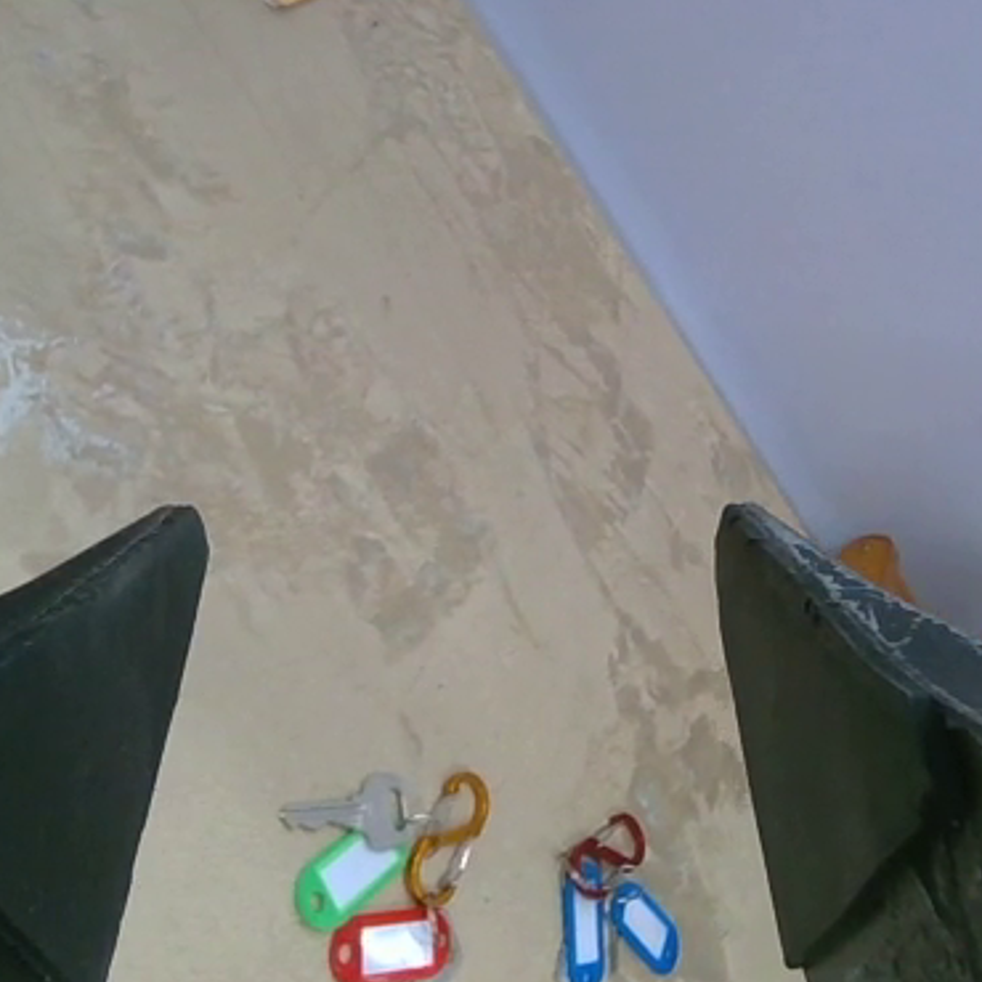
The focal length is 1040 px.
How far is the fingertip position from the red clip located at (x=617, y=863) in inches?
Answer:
13.9
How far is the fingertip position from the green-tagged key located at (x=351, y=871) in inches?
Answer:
10.1
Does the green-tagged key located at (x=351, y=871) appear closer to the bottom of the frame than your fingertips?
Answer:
yes
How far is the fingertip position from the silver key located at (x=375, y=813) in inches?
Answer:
10.2
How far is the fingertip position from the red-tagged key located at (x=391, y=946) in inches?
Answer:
10.7
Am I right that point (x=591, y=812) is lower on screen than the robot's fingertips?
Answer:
yes
